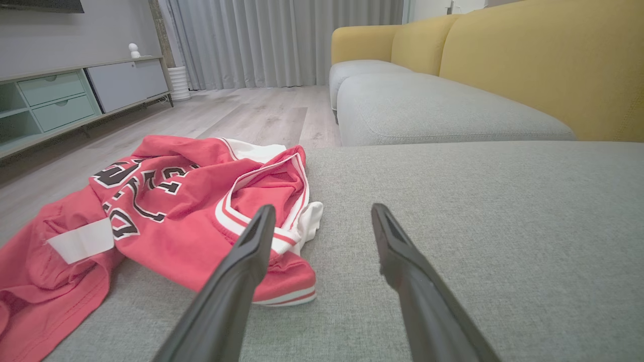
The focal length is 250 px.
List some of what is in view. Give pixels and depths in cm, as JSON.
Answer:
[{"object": "garment", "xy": [166, 221], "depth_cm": 20.3}, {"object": "low cabinet", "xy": [66, 101], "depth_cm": 148.6}]

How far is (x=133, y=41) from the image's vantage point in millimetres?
2409

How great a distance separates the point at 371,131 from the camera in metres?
0.649

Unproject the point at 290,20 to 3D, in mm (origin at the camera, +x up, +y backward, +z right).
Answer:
(2204, -3095, -408)

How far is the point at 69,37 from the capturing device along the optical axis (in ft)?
5.816

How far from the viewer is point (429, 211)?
24.4 centimetres

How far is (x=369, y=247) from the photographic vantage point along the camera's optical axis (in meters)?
0.211

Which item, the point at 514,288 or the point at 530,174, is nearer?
the point at 514,288

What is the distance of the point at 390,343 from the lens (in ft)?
0.490

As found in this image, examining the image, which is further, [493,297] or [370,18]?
[370,18]

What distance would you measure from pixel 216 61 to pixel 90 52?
1609 millimetres

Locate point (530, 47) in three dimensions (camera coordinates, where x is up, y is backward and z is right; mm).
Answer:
(496, -800, 706)

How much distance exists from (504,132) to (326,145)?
0.971 meters

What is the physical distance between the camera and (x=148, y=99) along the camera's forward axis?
7.368 feet

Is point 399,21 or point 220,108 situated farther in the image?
point 399,21

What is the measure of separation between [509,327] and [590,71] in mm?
839

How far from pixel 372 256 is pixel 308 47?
366.9 cm

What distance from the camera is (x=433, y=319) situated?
0.196 ft
